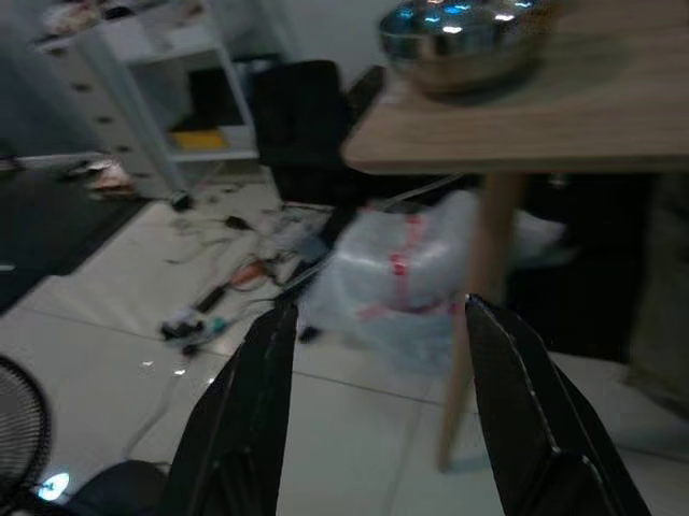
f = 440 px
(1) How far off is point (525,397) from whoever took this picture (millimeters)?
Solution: Around 76 mm.
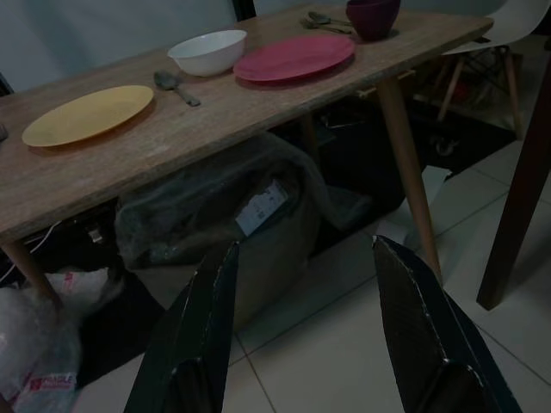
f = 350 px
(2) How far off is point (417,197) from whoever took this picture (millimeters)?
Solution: Around 771 mm.
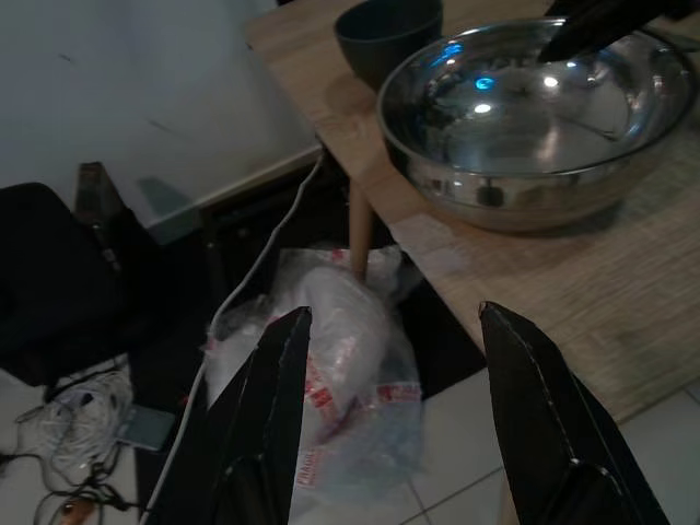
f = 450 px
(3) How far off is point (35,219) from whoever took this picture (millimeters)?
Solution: Around 834 mm.
